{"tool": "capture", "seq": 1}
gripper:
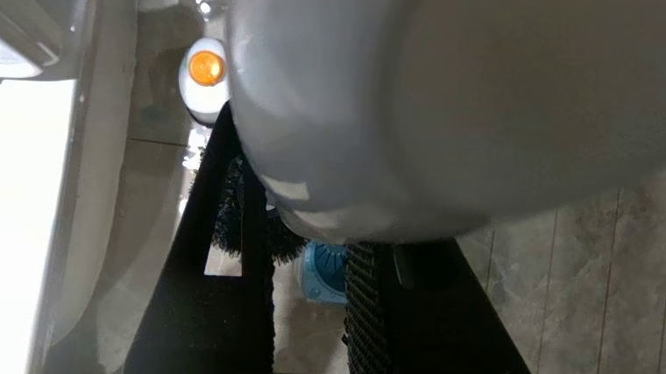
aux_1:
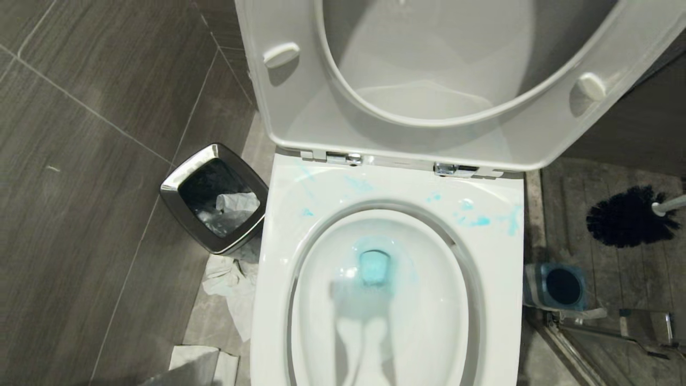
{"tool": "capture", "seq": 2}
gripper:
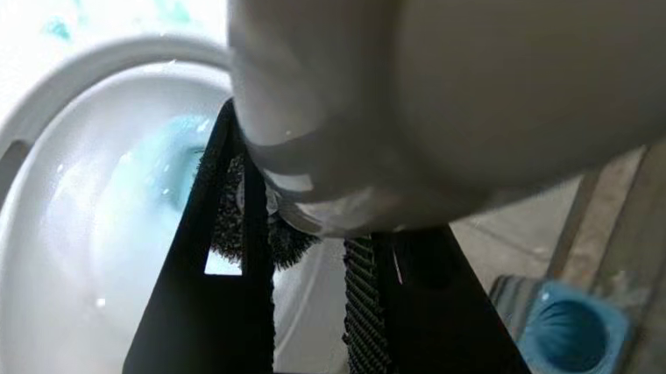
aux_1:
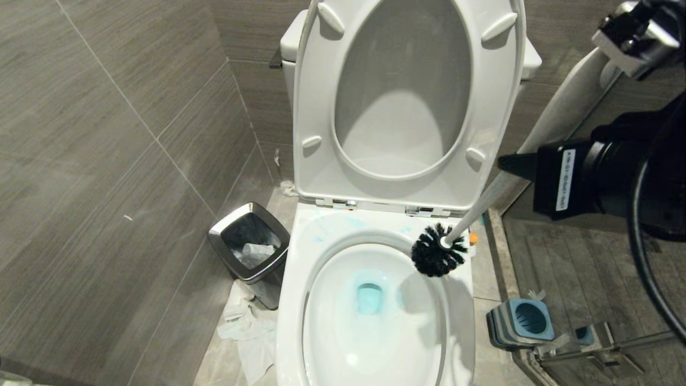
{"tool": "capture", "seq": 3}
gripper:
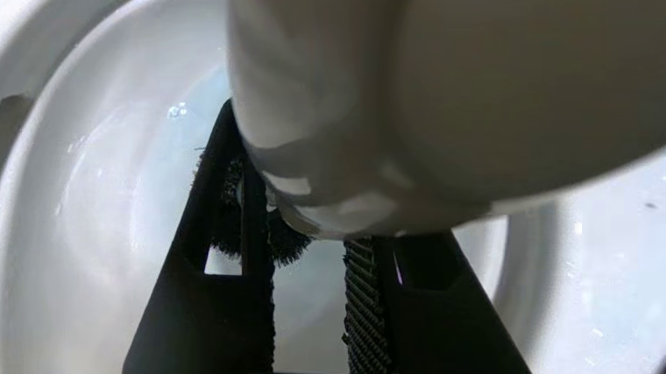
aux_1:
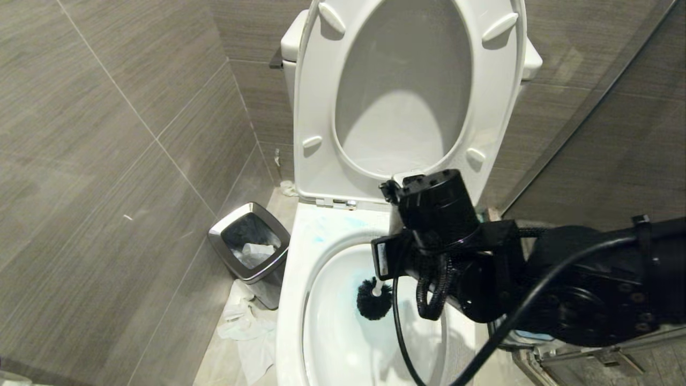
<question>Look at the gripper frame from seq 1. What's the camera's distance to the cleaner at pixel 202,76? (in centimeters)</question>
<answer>I'd estimate 49.5 centimetres.</answer>
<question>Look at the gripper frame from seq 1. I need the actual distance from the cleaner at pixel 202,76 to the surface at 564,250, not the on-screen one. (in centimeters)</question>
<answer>Straight line: 54.5 centimetres.</answer>
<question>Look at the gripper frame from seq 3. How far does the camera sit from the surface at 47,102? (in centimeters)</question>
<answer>It's roughly 30.2 centimetres from the lens.</answer>
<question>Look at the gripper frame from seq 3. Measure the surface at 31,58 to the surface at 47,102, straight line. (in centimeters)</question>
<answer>Somewhere around 5.1 centimetres.</answer>
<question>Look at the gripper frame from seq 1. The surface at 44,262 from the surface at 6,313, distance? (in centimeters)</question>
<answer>I get 4.2 centimetres.</answer>
